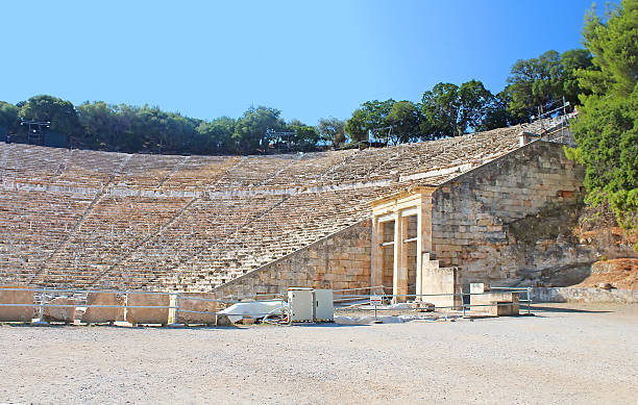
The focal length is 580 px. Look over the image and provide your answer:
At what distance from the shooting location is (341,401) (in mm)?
4984

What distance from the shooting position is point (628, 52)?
19734mm

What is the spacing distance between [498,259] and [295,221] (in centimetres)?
850

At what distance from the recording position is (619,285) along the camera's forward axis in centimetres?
1583

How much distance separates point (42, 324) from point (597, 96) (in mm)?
19949

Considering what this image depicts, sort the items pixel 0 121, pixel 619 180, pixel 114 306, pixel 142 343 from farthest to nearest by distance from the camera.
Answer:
pixel 0 121
pixel 619 180
pixel 114 306
pixel 142 343

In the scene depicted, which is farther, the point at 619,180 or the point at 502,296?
the point at 619,180

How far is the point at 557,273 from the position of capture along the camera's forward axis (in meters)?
17.8

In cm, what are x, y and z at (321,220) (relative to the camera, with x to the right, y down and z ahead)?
(10, 67, 2216)

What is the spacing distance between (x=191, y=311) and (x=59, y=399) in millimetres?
6502

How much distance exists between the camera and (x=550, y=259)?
58.5ft

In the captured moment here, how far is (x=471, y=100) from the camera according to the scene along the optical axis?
43969mm

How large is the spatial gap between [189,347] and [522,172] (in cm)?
1352

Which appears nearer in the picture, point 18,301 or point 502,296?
point 18,301

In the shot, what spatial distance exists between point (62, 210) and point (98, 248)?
5279 millimetres

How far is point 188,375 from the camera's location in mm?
5875

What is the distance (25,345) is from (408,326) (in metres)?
6.96

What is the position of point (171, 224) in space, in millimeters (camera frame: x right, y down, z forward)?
(-6476, 961, 25594)

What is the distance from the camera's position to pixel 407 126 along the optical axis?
46.8m

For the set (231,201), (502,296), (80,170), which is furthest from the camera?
(80,170)

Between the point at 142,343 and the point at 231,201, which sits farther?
the point at 231,201

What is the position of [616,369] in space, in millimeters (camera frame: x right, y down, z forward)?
(3464, 1941, 6785)

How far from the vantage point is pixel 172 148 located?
48469 mm
